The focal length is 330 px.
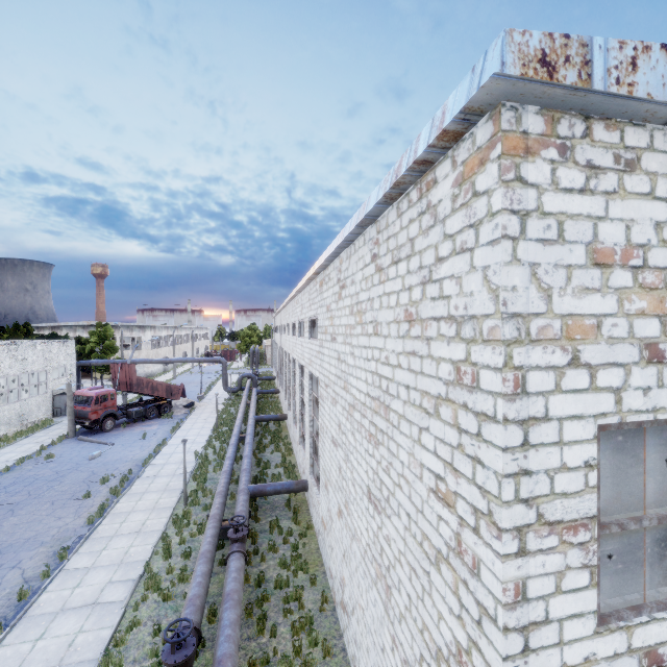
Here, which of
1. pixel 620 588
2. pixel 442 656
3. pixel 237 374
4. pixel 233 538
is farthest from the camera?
pixel 237 374

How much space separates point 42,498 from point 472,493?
76.5 ft

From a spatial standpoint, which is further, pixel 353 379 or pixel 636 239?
pixel 353 379

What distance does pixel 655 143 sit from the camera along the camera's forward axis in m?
3.50

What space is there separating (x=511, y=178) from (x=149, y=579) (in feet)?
49.6

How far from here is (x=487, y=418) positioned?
3.36m

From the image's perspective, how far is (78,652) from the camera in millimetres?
9242

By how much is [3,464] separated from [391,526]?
29.1 meters

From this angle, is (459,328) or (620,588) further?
(620,588)

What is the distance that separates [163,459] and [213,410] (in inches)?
561

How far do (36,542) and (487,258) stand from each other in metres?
20.2

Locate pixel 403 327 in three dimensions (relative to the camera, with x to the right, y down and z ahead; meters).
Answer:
(1.12, -0.09, 5.29)

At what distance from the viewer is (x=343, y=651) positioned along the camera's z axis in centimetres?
920

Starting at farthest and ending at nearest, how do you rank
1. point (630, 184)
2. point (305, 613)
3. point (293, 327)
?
1. point (293, 327)
2. point (305, 613)
3. point (630, 184)

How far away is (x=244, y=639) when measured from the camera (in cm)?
959

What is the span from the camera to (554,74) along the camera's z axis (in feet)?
9.44

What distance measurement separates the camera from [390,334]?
5.86 m

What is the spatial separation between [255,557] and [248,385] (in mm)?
34348

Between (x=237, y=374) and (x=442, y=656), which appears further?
(x=237, y=374)

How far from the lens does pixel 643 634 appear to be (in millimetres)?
3539

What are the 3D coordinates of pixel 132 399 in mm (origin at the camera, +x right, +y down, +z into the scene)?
(-25341, 8359, 42125)

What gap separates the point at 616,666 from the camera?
347 centimetres

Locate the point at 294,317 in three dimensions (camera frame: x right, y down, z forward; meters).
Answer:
(-2.67, -1.10, 22.77)
